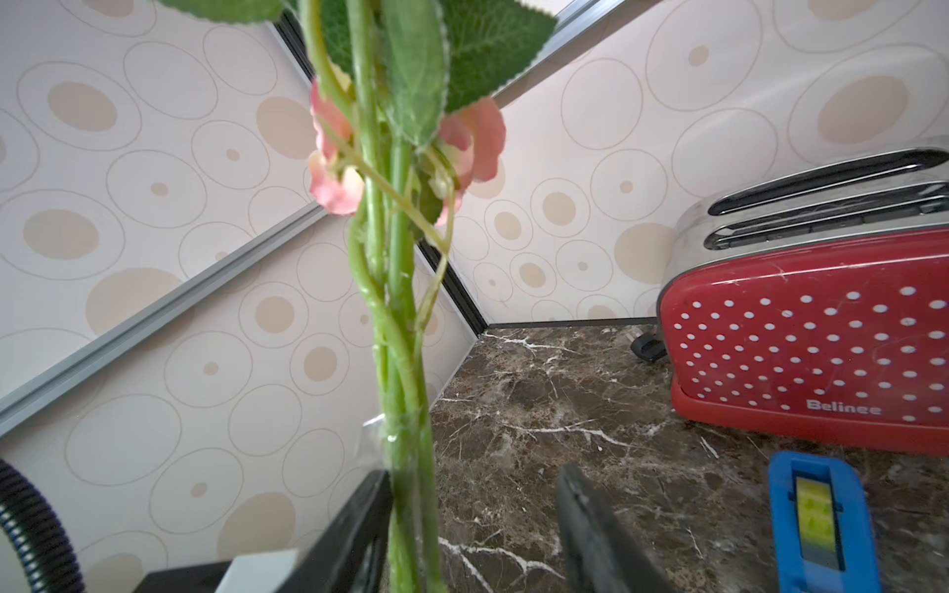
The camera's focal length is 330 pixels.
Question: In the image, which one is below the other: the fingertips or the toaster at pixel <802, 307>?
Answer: The fingertips.

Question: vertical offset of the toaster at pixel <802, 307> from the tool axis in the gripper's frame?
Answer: Down by 1.4 in.

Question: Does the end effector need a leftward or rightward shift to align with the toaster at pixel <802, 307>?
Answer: Right.

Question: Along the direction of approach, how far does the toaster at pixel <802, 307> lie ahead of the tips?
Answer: 6.5 in.

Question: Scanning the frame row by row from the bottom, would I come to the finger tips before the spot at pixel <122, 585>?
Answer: No.

